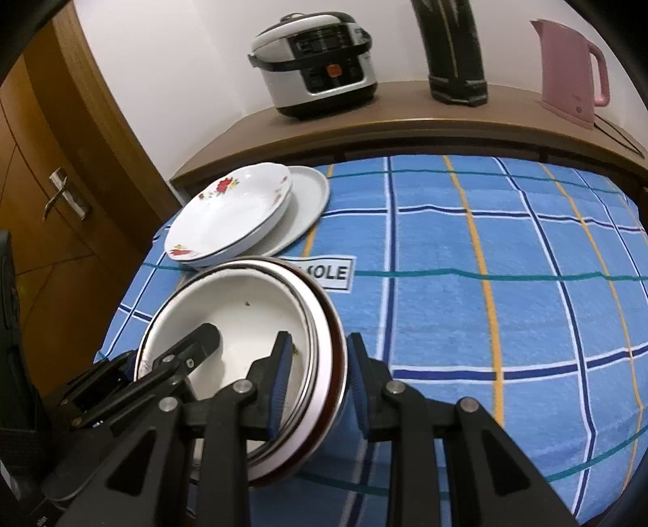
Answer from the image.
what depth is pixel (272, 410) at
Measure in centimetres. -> 7 centimetres
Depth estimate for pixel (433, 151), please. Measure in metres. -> 0.30 metres
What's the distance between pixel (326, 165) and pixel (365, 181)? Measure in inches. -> 3 inches
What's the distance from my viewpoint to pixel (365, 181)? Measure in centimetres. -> 28 centimetres
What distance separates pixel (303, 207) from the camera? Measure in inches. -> 11 inches
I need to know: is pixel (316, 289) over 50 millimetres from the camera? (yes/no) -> yes
